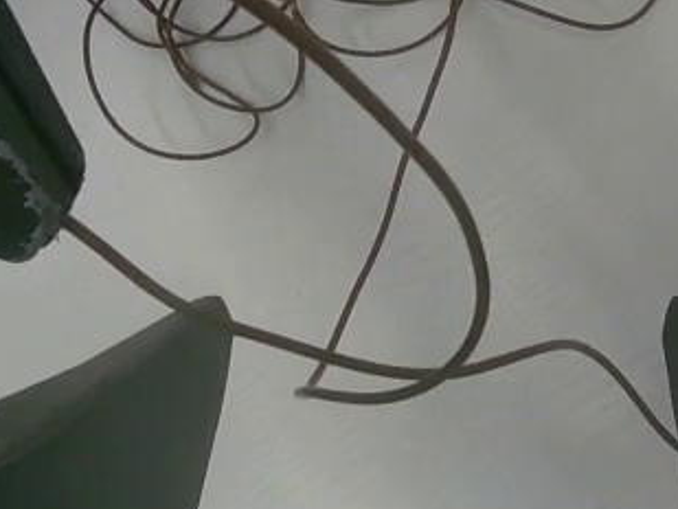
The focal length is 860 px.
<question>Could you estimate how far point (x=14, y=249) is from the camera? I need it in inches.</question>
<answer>Roughly 4.2 in from the viewpoint.</answer>
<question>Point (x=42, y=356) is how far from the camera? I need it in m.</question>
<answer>About 0.315 m from the camera.</answer>
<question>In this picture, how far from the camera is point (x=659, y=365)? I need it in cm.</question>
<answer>Roughly 24.4 cm from the viewpoint.</answer>
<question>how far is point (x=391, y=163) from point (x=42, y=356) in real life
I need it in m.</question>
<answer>Just about 0.142 m.</answer>
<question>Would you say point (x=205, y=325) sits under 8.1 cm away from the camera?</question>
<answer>no</answer>
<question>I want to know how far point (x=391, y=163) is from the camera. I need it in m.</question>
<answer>Close to 0.283 m.</answer>
